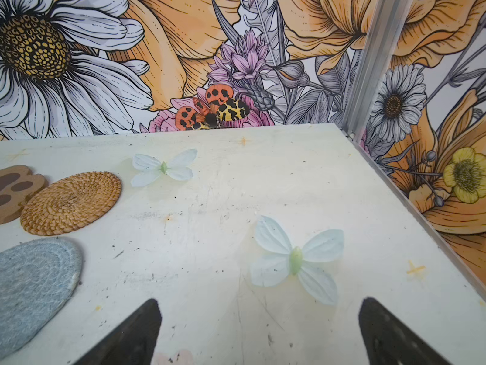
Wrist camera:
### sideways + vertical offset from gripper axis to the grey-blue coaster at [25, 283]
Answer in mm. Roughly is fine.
Left: 221 mm / down: 70 mm.

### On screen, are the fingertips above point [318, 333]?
Yes.

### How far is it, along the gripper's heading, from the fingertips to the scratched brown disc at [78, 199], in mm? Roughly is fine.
About 175 mm.

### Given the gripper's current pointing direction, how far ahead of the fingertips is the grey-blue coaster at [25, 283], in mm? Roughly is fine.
About 78 mm.

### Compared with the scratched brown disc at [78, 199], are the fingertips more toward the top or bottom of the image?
Bottom.

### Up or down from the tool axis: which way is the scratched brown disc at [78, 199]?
Down.

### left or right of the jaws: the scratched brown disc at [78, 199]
Left.

